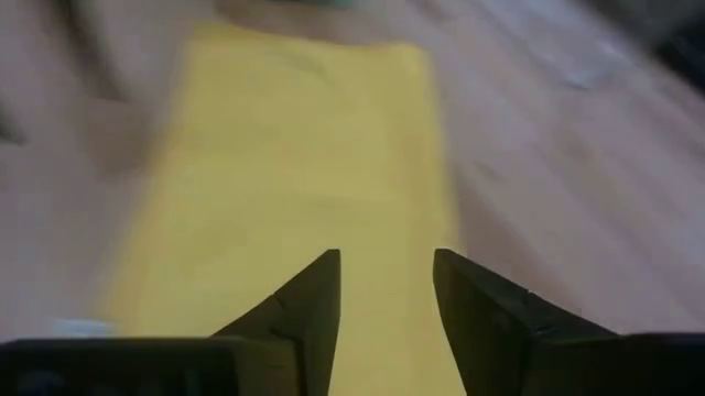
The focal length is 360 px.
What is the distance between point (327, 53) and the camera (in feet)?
0.994

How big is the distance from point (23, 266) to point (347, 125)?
209 mm

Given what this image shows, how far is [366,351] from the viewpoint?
0.654 ft

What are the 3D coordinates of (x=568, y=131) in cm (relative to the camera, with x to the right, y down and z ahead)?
(19.0, -6.0, 31.5)

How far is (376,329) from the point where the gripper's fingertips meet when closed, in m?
0.112

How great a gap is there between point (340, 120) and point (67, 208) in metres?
0.181

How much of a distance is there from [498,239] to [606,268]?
3.30 inches

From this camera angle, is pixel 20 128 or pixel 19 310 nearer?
pixel 19 310

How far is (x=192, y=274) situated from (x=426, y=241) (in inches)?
5.71

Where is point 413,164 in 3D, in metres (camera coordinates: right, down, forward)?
(0.044, -0.026, 0.266)

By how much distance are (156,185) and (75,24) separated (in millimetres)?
156

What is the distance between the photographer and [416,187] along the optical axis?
10.11 inches

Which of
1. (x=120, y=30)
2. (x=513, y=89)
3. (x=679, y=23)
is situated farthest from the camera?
(x=679, y=23)

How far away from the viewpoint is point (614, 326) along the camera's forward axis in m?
0.235

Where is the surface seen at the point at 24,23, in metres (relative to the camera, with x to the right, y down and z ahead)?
(-0.239, -0.127, 0.258)

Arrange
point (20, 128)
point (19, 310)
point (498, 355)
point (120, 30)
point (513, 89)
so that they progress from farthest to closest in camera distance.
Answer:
point (513, 89) > point (120, 30) > point (20, 128) > point (19, 310) > point (498, 355)

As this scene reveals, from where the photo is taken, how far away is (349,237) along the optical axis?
22.9 cm

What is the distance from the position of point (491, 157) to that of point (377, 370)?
0.597 feet

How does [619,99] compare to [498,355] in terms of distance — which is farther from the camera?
[619,99]

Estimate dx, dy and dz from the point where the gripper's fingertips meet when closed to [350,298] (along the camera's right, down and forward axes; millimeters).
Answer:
(-13, 40, 102)

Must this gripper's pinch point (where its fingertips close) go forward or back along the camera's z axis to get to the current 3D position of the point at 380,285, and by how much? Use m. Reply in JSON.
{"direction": "forward", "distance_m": 0.109}

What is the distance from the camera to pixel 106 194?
0.212 metres

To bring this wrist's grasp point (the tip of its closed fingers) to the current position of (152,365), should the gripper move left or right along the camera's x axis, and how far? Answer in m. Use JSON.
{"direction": "left", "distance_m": 0.031}

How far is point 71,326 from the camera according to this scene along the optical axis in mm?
178

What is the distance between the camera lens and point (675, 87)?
14.86 inches

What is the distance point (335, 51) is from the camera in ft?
1.002
